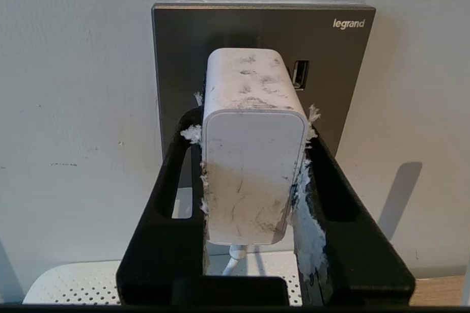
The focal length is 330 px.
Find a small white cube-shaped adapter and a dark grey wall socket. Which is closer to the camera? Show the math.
Small white cube-shaped adapter: pixel (254, 122), depth ≈ 9.0 cm
Dark grey wall socket: pixel (318, 33), depth ≈ 12.3 cm
Compare the depths: 9.0 < 12.3
Closer: small white cube-shaped adapter
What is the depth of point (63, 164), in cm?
15.9
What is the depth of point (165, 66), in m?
0.13
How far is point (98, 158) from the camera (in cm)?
15.9
